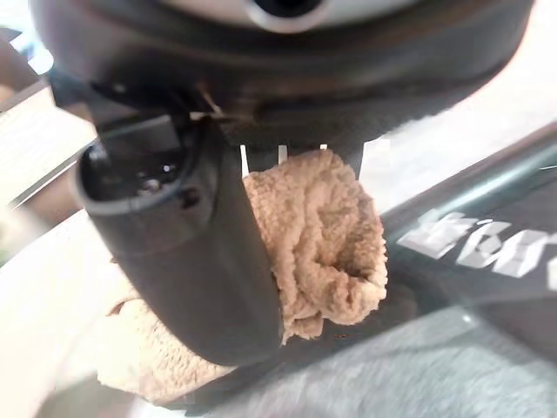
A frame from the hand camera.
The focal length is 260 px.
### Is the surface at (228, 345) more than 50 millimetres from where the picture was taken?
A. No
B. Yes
B

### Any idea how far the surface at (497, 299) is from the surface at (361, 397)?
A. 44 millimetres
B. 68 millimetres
B

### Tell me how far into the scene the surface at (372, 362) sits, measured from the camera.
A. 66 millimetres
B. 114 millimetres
B

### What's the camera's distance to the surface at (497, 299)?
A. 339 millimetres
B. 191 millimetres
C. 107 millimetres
C

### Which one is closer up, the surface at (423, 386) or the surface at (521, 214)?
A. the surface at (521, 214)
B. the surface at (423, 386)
B

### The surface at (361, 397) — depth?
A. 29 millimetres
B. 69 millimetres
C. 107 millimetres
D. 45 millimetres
C

